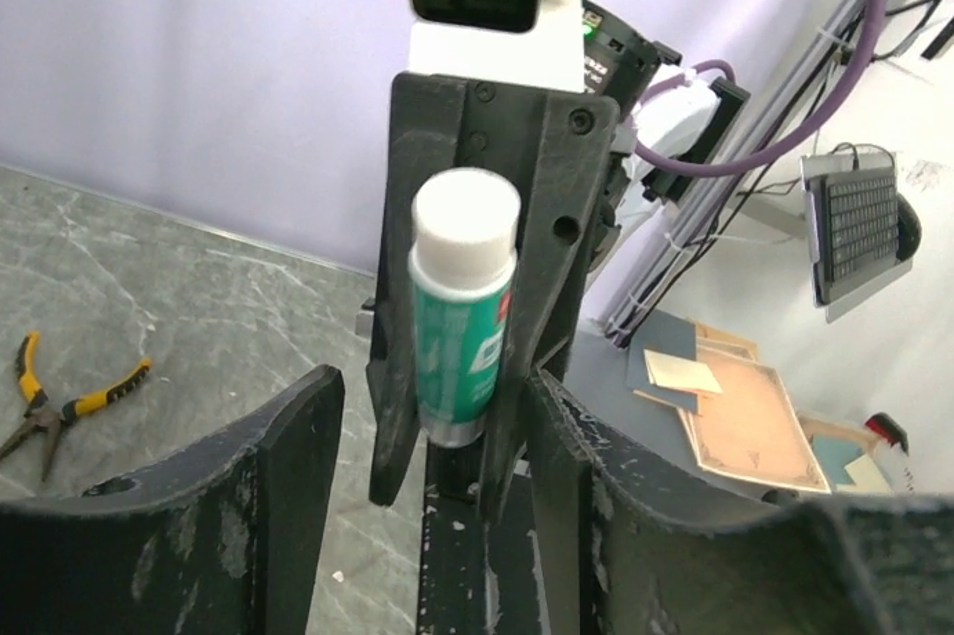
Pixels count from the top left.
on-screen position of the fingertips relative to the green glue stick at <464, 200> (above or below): below
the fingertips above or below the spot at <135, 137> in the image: below
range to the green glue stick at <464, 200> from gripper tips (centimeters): 5.8
